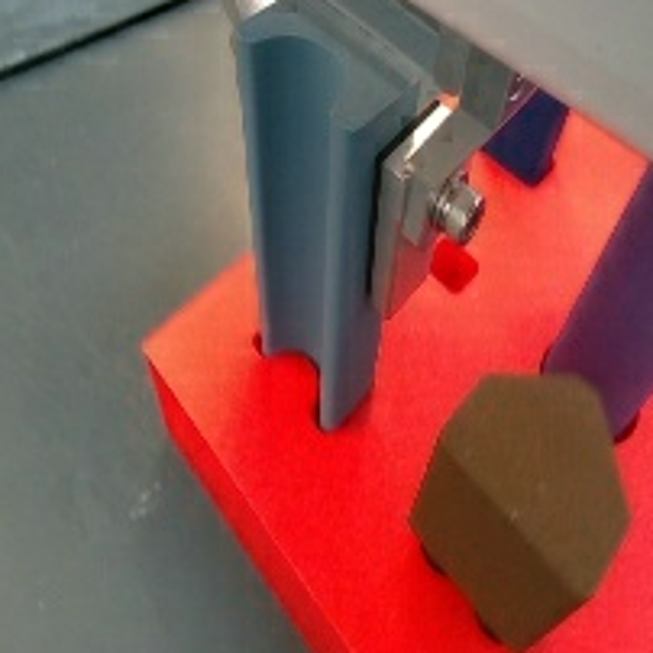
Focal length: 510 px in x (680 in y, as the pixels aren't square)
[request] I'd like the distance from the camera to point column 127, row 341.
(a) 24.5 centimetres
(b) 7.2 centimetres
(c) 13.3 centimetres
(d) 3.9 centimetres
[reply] (a)
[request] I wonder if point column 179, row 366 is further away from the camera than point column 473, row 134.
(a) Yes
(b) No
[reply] (a)
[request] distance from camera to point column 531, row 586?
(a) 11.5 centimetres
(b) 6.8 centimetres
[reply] (a)
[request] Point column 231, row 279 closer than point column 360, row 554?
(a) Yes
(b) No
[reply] (b)
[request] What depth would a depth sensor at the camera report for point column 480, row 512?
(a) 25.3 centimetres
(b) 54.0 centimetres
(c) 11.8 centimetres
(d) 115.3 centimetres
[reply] (c)
